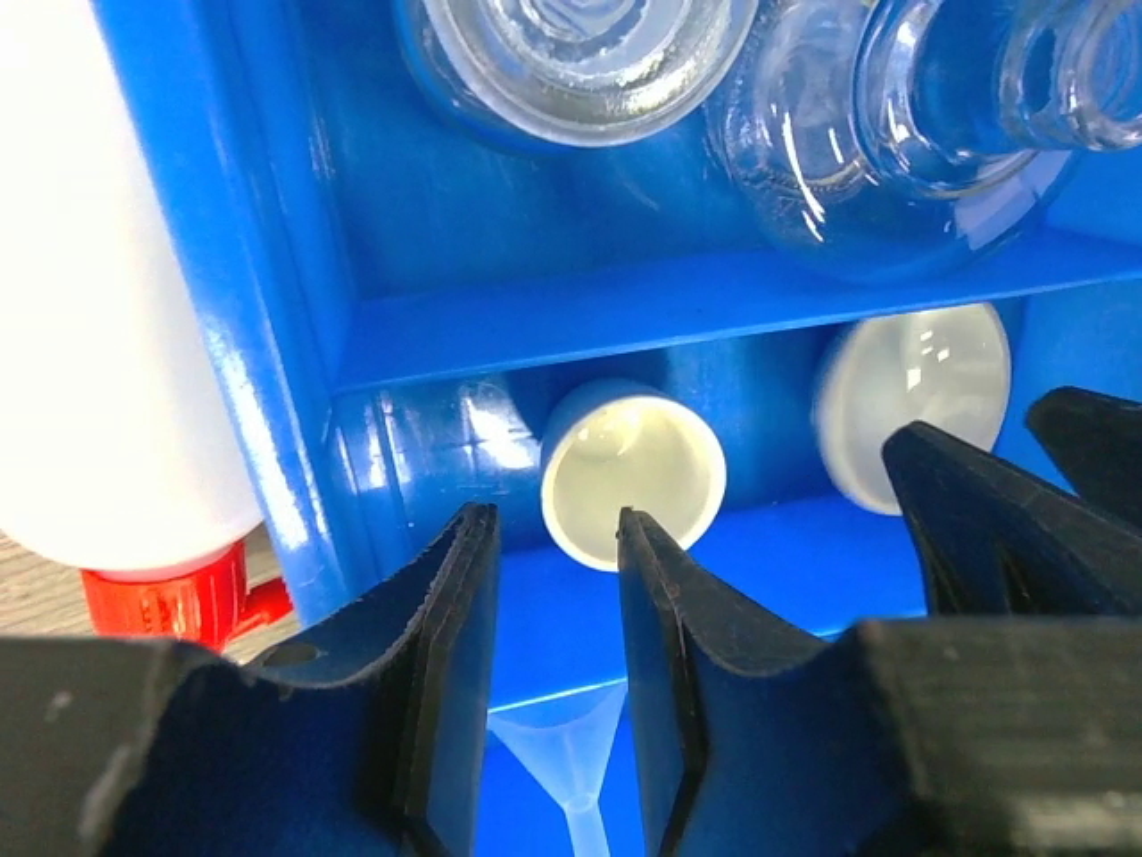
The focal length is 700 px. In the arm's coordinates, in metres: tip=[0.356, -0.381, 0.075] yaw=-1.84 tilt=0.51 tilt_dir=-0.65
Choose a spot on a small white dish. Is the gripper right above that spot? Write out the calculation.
Small white dish: pixel (634, 484)
Where the gripper would land: (545, 488)
Gap right in the image ~ 0.024 m
Gap up in the image ~ -0.005 m
Image right, in the arm's axes = (cos(yaw), sin(yaw)) = (cos(-1.84), sin(-1.84)) = (-0.266, -0.964)
Image up, in the arm's axes = (-sin(yaw), cos(yaw)) = (0.964, -0.266)
Move = gap right * image right + gap up * image up = 0.024 * (-0.266, -0.964) + (-0.005) * (0.964, -0.266) = (-0.011, -0.022) m
Target = tip + move = (0.356, -0.381) + (-0.011, -0.022) = (0.345, -0.403) m
Distance to move = sqrt((-0.011)**2 + (-0.022)**2) = 0.025 m
Lined up (within 0.02 m)? 0.025 >= 0.02, so no
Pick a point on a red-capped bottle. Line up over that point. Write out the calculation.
Red-capped bottle: pixel (107, 322)
Where the gripper would land: (545, 488)
Gap right in the image ~ -0.077 m
Gap up in the image ~ 0.046 m
Image right, in the arm's axes = (cos(yaw), sin(yaw)) = (cos(-1.84), sin(-1.84)) = (-0.266, -0.964)
Image up, in the arm's axes = (-sin(yaw), cos(yaw)) = (0.964, -0.266)
Move = gap right * image right + gap up * image up = -0.077 * (-0.266, -0.964) + 0.046 * (0.964, -0.266) = (0.065, 0.062) m
Target = tip + move = (0.356, -0.381) + (0.065, 0.062) = (0.421, -0.319) m
Distance to move = sqrt(0.065**2 + 0.062**2) = 0.090 m
Already lined up (within 0.02 m)? 0.090 >= 0.02, so no
